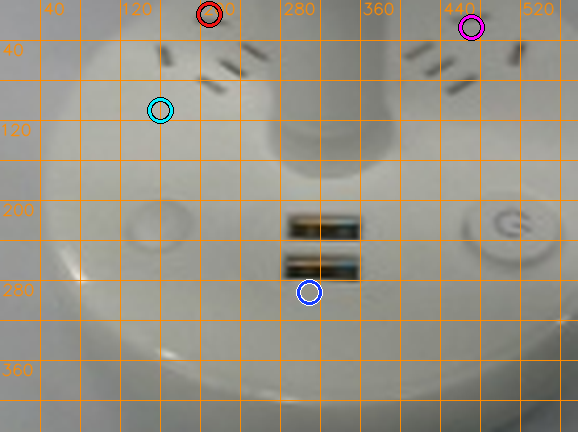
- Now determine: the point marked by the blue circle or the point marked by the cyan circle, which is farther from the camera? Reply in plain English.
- Probably the point marked by the cyan circle.
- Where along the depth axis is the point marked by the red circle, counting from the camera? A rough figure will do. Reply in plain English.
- Its depth is about 8 inches.
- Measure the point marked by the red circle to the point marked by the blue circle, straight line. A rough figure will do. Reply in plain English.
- Estimated: 3 inches.
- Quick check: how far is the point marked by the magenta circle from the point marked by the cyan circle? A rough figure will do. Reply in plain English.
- Around 3 inches.
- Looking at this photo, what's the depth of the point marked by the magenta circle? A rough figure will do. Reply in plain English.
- About 8 inches from the camera.
